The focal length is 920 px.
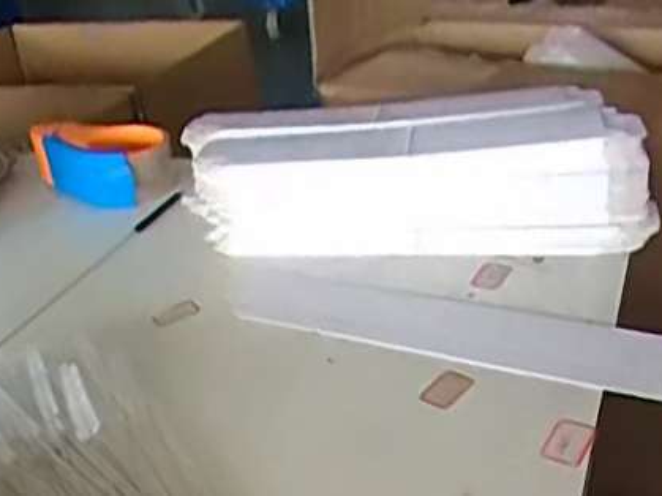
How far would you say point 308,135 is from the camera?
30.09 inches

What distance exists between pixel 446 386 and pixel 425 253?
0.585 feet

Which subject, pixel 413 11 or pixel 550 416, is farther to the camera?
pixel 413 11

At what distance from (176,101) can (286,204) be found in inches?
48.44

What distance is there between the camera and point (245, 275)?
2.373ft

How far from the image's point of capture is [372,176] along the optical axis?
68.4 cm

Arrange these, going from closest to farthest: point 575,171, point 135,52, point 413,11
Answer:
point 575,171 < point 413,11 < point 135,52

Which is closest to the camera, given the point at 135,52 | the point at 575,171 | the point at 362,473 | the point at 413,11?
the point at 362,473

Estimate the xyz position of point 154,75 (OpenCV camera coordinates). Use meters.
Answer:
(-0.361, -0.353, 1.889)

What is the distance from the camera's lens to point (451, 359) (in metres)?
0.60

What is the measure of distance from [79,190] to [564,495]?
1.946 ft

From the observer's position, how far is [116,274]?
0.80 metres

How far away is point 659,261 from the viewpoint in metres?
0.72

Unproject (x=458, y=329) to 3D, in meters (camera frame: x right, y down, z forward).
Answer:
(0.086, 0.054, 0.617)

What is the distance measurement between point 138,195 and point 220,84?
3.120ft

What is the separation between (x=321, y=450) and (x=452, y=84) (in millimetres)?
673

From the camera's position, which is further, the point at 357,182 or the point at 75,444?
the point at 357,182

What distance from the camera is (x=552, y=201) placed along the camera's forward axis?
678 mm

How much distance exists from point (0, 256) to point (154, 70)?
1.11 m

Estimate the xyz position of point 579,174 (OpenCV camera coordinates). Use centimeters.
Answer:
(18.0, -5.3, 66.8)

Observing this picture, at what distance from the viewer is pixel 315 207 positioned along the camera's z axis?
0.74 metres

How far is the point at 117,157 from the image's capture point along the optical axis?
867mm

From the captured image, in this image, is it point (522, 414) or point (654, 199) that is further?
point (654, 199)
